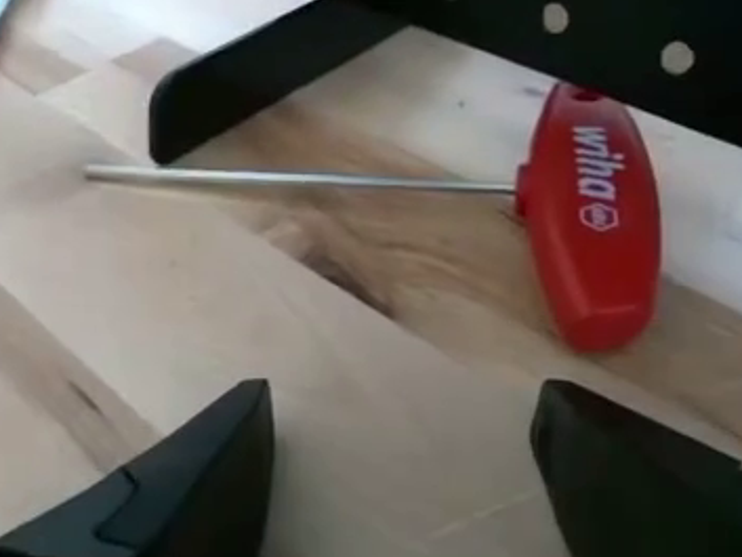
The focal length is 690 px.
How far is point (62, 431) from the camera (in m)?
0.101
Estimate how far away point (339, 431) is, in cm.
10.1
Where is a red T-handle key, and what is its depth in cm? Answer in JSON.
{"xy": [589, 221], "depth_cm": 11.1}
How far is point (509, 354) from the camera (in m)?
0.109
